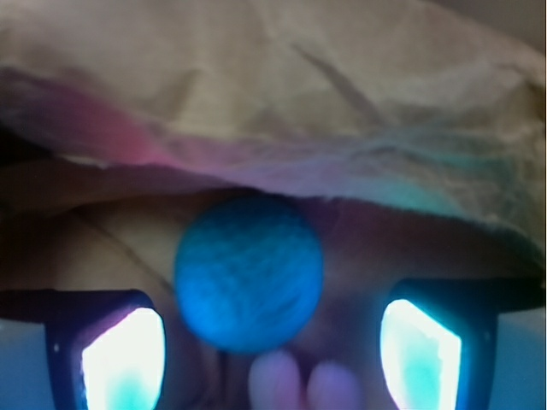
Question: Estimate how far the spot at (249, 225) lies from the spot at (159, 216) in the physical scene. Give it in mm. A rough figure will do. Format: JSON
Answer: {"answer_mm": 39}

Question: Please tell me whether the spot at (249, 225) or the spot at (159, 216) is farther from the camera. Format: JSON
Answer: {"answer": "spot at (159, 216)"}

